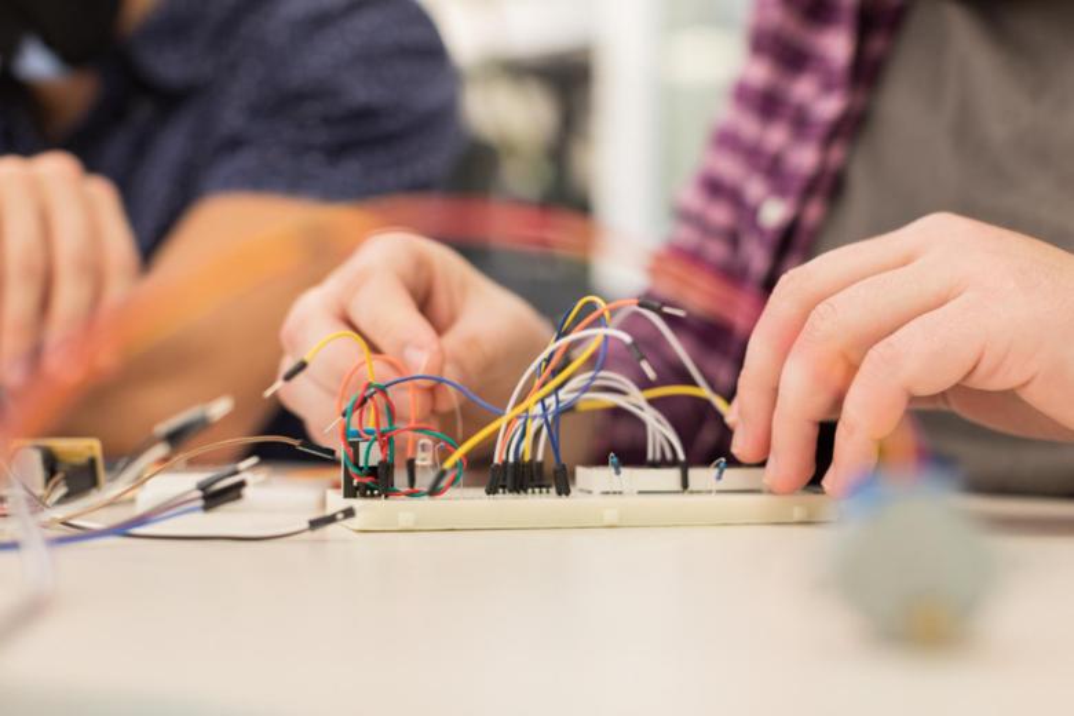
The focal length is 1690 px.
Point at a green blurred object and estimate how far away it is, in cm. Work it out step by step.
Position in the image: (912, 559)
Edge pixels: (877, 474), (948, 643)
Apparent size = √((948 − 877)² + (643 − 474)²) = 183 px
Actual size ≈ 3.7 cm
Distance from the camera = focal length × actual size / apparent size = 1690 × 3.7 / 183 = 34.2 cm
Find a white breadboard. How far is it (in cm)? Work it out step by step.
Position in the image: (577, 512)
Edge pixels: (329, 508), (833, 508)
Apparent size = 833 − 329 = 504 px
Actual size ≈ 15.3 cm
Distance from the camera = focal length × actual size / apparent size = 1690 × 15.3 / 504 = 51.3 cm
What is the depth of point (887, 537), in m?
0.34
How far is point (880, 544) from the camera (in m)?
0.34
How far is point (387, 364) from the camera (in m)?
0.54
